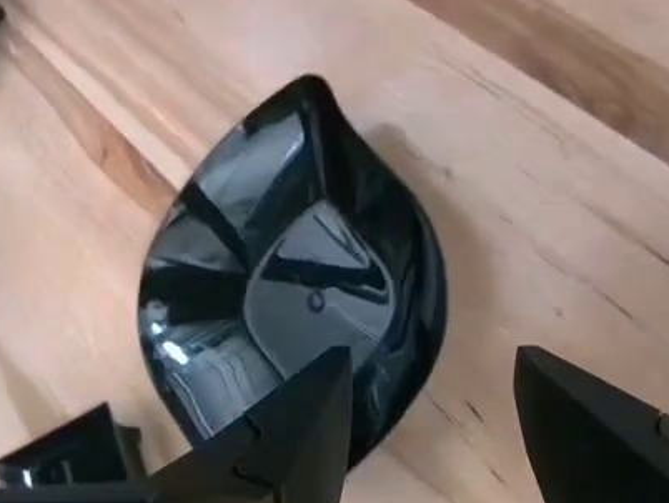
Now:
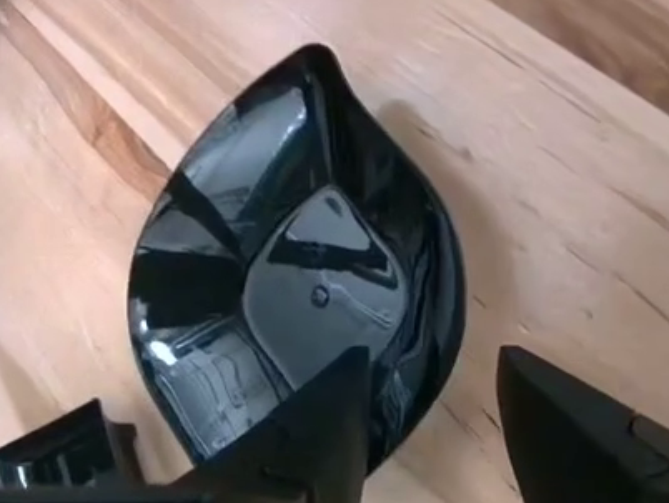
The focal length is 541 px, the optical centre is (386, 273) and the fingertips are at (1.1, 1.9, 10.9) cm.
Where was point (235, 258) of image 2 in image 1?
[240, 265]
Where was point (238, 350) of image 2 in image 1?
[246, 351]
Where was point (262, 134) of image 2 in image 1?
[266, 153]
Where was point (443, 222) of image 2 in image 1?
[427, 233]
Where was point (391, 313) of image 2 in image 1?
[381, 317]
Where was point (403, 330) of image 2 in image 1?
[391, 331]
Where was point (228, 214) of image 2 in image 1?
[236, 222]
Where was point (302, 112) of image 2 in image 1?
[300, 135]
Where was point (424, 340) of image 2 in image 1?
[410, 340]
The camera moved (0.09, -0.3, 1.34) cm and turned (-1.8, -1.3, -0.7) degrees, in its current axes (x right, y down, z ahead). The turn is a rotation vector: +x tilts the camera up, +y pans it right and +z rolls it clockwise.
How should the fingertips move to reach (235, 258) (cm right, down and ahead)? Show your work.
Match in image 1: (240, 265)
Lens distortion: small
Without the rotation = (240, 265) rotated by (1.8, 1.3, 0.7) degrees = (253, 246)
Parallax in x = 253 - 235 = 18 px
Pixels from centre = 253 - 386 = -133 px
Depth = (focal length · move right - pixels from centre · move ahead) / parallax = (541 · 0.09 - (-133) · 1.34) / 18 = (48.69 - (-178.22)) / 18 = 226.91 / 18 = 12.6 cm
Right of the camera = (x - centre x) · depth / focal length = (235 - 386) · 12.6 / 541 = -3.5 cm
Down from the camera = (y - centre y) · depth / focal length = (258 - 273) · 12.6 / 541 = -0.3 cm
From the fingertips = (right, down, depth) - fingertips = (-3.5, -0.3, 12.6) - (1.1, 1.9, 10.9) = (-4.6, -2.2, 1.7) cm
Would the fingertips close on that exact spot? no
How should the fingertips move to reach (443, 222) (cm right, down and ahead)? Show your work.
Match in image 1: (427, 233)
Lens distortion: small
Without the rotation = (427, 233) rotated by (1.8, 1.3, 0.7) degrees = (440, 216)
Parallax in y = 216 - 222 = -6 px, too small to triangulate
Depth ≈ 11.2 cm
Right of the camera = (x - centre x) · depth / focal length = (443 - 386) · 11.2 / 541 = 1.2 cm
Down from the camera = (y - centre y) · depth / focal length = (222 - 273) · 11.2 / 541 = -1.1 cm
From the fingertips = (right, down, depth) - fingertips = (1.2, -1.1, 11.2) - (1.1, 1.9, 10.9) = (0.1, -3.0, 0.3) cm
Would the fingertips close on that exact spot? no
